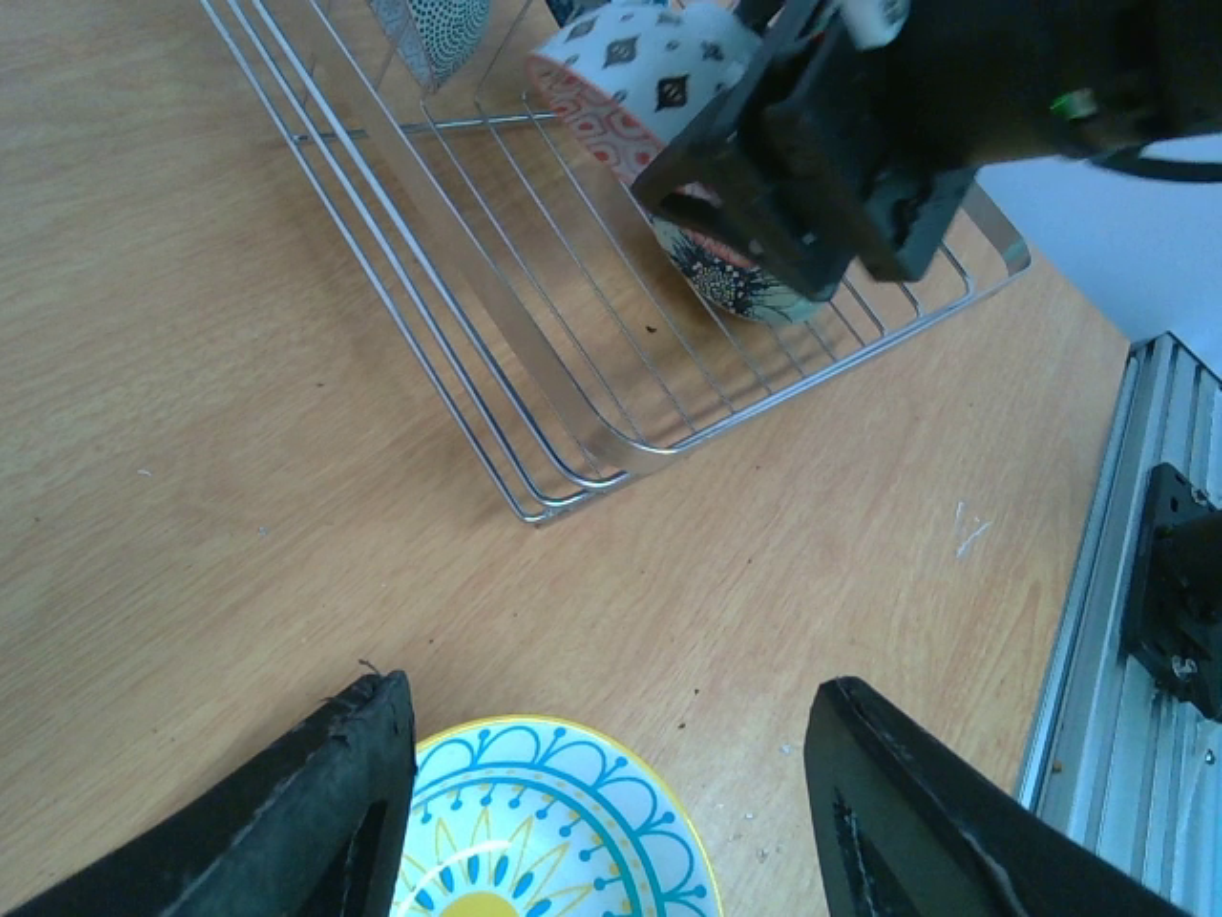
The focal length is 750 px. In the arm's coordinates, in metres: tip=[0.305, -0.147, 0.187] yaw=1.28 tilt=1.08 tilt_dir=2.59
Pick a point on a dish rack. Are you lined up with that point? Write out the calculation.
Dish rack: pixel (625, 392)
Going straight down, the gripper lands at: (366, 837)
Offset right in the picture ≈ 0.088 m
Offset up in the picture ≈ 0.201 m
Picture right, in the arm's axes = (cos(yaw), sin(yaw)) = (cos(1.28), sin(1.28)) = (0.287, 0.958)
Picture up, in the arm's axes = (-sin(yaw), cos(yaw)) = (-0.958, 0.287)
Move = offset right · picture right + offset up · picture up = 0.088 · (0.287, 0.958) + 0.201 · (-0.958, 0.287) = (-0.167, 0.142) m
Target = tip + move = (0.305, -0.147) + (-0.167, 0.142) = (0.138, -0.005) m
Length of the move = √((-0.167)² + 0.142²) = 0.219 m
Lined up (within 0.02 m)? 0.219 ≥ 0.02, so no
